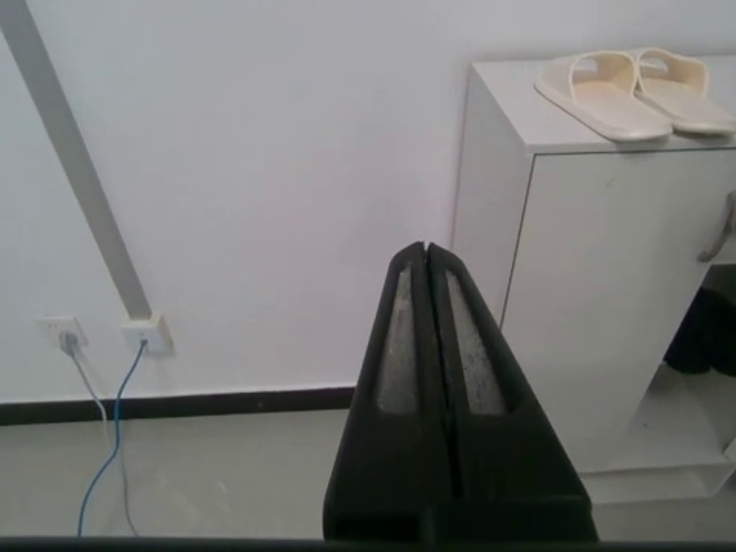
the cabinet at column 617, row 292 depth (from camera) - 19.4 inches
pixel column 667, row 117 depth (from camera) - 15.8 inches
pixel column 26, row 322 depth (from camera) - 30.2 inches
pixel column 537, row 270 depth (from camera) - 18.3 inches
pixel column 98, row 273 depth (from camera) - 28.1 inches
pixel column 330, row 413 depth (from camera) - 36.1 inches
